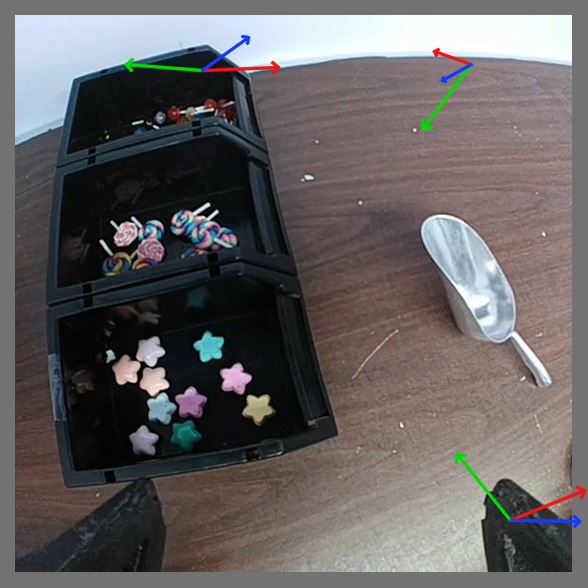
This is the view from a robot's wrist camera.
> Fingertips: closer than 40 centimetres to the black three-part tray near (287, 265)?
yes
